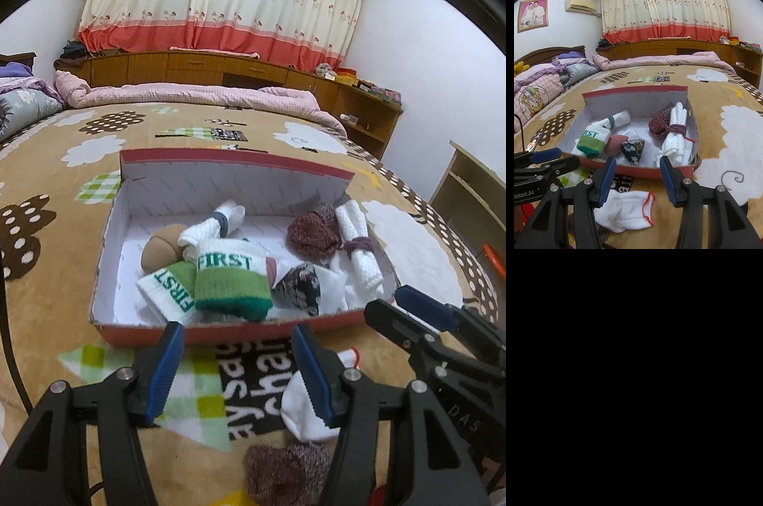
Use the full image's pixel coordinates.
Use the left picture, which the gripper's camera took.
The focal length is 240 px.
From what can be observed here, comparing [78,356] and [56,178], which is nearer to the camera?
[78,356]

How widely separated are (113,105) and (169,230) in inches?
40.68

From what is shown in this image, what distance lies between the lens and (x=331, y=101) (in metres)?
1.878

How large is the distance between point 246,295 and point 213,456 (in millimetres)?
127

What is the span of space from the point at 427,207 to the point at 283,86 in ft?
6.765

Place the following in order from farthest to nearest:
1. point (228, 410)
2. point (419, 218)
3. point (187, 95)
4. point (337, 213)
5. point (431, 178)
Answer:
point (431, 178), point (187, 95), point (419, 218), point (337, 213), point (228, 410)

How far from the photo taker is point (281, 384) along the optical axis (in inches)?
6.78

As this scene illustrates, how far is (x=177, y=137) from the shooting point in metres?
0.520

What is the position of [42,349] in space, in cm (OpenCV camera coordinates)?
(-17.7, 8.0, 13.0)

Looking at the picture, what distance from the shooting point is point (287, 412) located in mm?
149

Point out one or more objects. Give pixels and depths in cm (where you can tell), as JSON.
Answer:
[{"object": "patterned brown blanket", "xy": [32, 187]}, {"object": "red-sided cardboard box", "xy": [230, 335], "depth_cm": 16.7}, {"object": "grey band", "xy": [218, 225]}]

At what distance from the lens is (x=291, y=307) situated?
0.212 m

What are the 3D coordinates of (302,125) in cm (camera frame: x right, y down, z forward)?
(21.1, -53.0, 87.6)

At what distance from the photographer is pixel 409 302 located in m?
0.158

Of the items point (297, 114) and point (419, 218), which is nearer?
point (419, 218)

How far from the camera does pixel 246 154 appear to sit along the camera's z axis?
0.776 feet

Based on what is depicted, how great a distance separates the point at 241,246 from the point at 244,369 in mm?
98

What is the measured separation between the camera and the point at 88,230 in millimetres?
237
